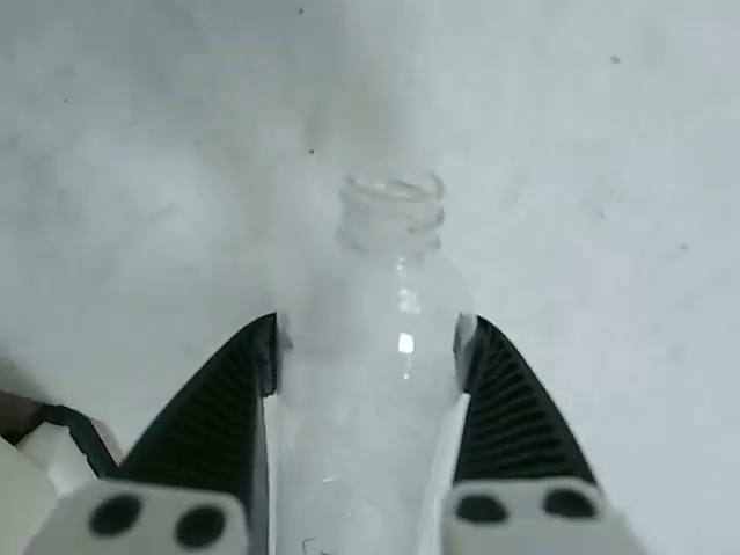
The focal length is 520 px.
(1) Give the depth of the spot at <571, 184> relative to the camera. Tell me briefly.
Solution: Close to 15.4 cm.
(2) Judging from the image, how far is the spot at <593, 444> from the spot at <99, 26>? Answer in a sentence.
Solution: They're about 21.2 cm apart.
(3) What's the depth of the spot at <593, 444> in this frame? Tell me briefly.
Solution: Close to 19.5 cm.
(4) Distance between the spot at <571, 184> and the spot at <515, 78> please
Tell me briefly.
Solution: Roughly 3.5 cm in a straight line.
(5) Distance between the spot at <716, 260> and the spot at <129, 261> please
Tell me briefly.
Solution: Best guess: 18.9 cm.
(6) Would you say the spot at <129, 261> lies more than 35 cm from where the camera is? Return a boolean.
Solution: False
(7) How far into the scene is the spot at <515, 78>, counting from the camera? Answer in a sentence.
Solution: It's about 14.2 cm away.
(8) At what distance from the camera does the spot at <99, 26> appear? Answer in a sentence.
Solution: I'd estimate 14.6 cm.
